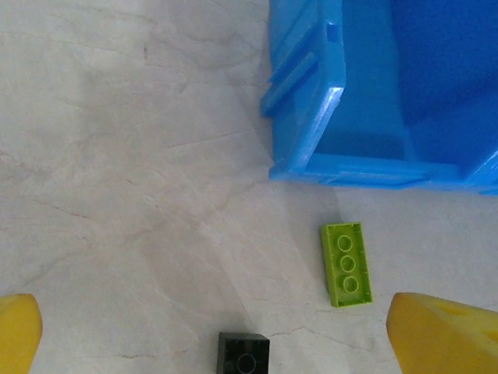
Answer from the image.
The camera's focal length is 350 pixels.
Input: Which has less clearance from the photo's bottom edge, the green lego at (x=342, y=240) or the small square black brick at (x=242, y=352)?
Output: The small square black brick
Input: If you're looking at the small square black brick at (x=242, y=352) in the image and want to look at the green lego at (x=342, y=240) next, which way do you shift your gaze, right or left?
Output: Right
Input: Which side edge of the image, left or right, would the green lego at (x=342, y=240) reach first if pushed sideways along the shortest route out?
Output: Right
